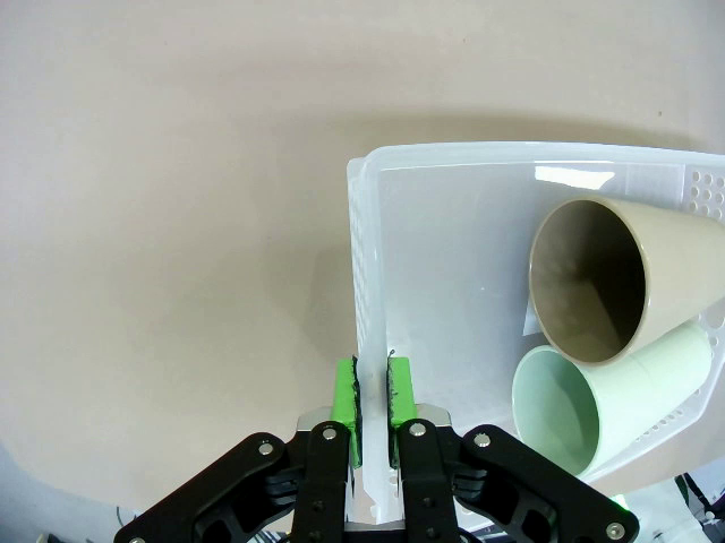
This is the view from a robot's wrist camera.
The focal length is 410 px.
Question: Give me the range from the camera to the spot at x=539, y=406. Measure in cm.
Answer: Approximately 24.0 cm.

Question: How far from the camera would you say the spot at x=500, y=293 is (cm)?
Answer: That's 24.7 cm.

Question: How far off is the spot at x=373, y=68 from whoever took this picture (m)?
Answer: Looks like 0.218 m.

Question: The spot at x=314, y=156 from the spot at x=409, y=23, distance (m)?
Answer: My estimate is 0.100 m.

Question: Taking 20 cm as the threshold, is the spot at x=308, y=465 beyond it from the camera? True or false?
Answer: false

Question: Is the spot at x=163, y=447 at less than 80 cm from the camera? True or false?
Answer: true

